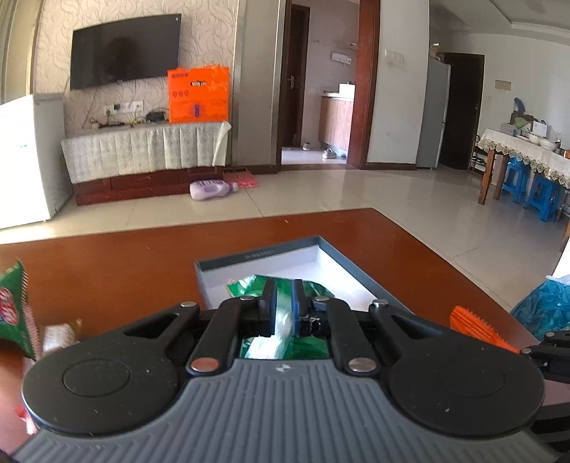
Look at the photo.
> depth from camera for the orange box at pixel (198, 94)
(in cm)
Depth: 152.3 centimetres.
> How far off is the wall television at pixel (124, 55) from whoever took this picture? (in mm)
Depth: 1459 millimetres.
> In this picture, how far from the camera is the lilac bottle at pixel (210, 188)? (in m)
Maybe 1.708 metres.
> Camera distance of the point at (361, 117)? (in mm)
It's about 2552 millimetres away.
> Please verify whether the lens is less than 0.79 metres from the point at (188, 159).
no
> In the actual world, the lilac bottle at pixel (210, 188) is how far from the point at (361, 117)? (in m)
Roughly 1.781 metres.
